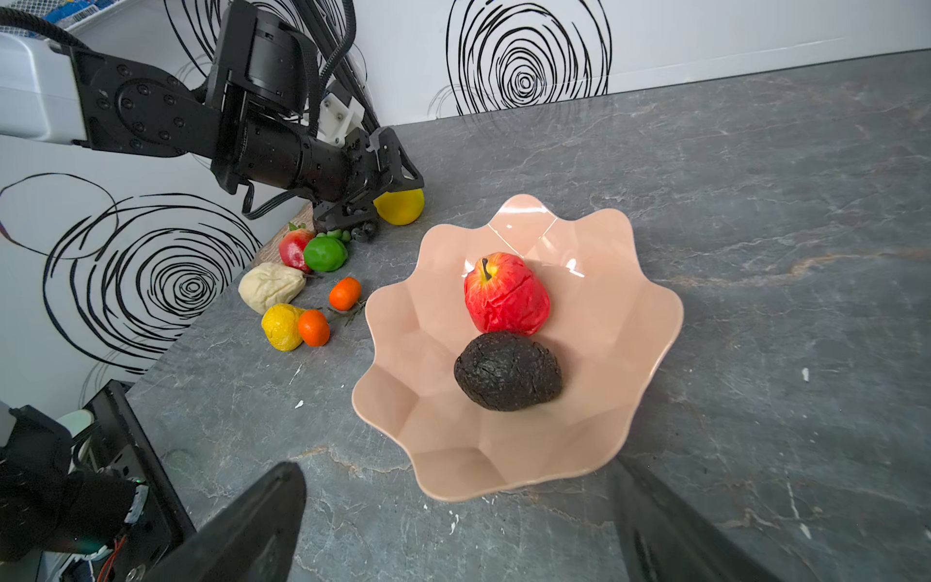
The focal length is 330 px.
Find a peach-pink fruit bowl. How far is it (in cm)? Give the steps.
Location: (604, 311)
Opposite edges: (400, 447), (635, 246)
Size in pixels = √((635 - 400)² + (447 - 246)²) = 309 px
Actual size ≈ 22.6 cm
Depth = focal length × actual size / size in pixels = 330 × 22.6 / 309 = 24.1 cm
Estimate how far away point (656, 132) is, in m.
0.411
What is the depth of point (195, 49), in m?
0.577
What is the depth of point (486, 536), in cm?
22.7
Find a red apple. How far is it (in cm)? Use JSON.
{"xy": [505, 294], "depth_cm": 25.9}
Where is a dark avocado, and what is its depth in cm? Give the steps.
Location: (507, 372)
Opposite edges: (455, 379), (558, 362)
Size in pixels = √((558 - 455)² + (379 - 362)²) = 104 px
Actual size ≈ 7.6 cm
Depth = focal length × actual size / size in pixels = 330 × 7.6 / 104 = 24.1 cm
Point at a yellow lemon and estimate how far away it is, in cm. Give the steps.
Location: (401, 207)
Opposite edges: (377, 211), (424, 206)
Size in pixels = √((424 - 377)² + (211 - 206)²) = 47 px
Actual size ≈ 7.0 cm
Depth = focal length × actual size / size in pixels = 330 × 7.0 / 47 = 49.1 cm
